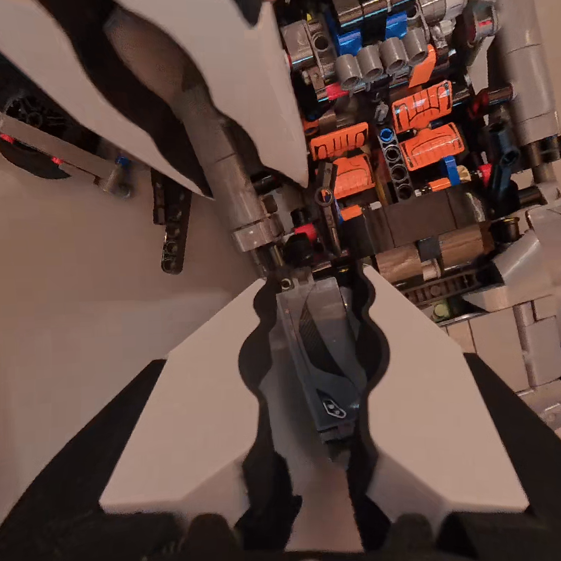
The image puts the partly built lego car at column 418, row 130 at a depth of 15.8 cm.
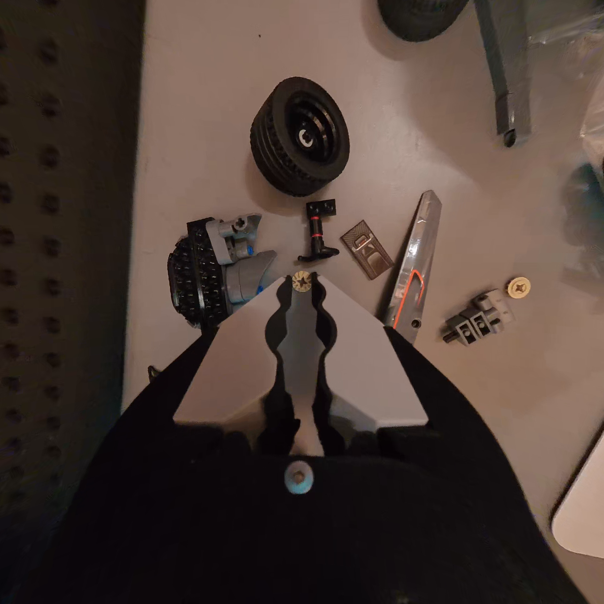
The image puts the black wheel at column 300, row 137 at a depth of 11.6 cm.
